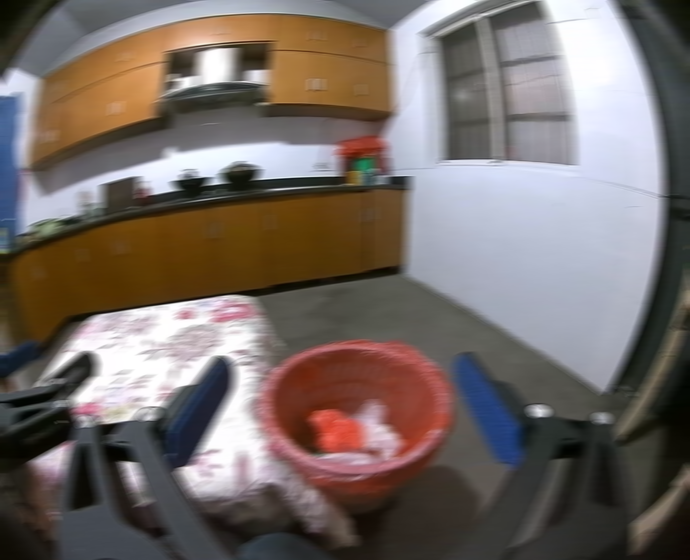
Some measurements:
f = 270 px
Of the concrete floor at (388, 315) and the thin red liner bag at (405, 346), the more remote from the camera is the concrete floor.
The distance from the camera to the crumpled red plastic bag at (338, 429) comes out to 0.43 m.
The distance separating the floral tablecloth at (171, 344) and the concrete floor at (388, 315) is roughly 1.36 m.
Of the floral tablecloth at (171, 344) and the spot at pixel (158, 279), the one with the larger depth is the spot at pixel (158, 279).
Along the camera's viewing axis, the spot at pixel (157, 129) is 1.60 m out.
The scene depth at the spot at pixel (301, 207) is 1.85 m.
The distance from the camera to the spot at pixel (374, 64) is 1.81 m.
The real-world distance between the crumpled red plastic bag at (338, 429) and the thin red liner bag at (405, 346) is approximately 0.20 m.
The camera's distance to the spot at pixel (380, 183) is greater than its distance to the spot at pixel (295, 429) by 1.81 m.
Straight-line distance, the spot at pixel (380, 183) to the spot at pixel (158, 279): 1.96 m.
